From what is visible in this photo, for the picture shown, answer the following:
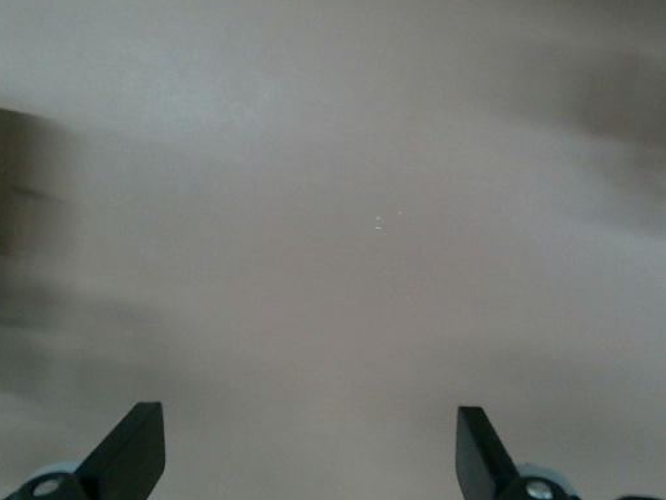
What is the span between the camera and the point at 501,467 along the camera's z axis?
0.378 feet

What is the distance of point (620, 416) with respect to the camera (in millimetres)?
610

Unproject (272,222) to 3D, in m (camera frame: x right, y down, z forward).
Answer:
(-0.073, -0.033, 0.613)

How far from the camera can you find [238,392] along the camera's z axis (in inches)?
25.33

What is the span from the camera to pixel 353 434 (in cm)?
63.9

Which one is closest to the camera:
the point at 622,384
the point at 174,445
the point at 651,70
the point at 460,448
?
the point at 460,448

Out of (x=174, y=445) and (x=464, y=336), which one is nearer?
(x=464, y=336)

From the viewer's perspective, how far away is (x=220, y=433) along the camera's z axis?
0.652 metres

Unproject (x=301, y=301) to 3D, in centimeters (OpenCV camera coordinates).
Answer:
(-3.9, 6.4, 62.2)

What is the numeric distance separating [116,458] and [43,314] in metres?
0.617

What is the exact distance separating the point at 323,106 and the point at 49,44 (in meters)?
0.342

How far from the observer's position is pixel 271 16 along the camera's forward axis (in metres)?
0.582

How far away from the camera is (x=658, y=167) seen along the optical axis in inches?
22.44

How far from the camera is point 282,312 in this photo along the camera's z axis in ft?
2.054

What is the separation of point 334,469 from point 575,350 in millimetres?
337

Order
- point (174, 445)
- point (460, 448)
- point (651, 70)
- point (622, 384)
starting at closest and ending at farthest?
point (460, 448)
point (651, 70)
point (622, 384)
point (174, 445)

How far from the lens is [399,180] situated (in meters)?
0.595

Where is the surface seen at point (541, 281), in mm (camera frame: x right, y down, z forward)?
(252, 38, 597)

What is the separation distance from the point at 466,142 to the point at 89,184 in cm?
46.4

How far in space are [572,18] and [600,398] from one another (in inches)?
17.99

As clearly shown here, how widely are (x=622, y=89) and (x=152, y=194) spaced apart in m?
0.574

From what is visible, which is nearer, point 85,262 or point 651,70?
point 651,70

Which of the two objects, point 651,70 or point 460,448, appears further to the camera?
point 651,70
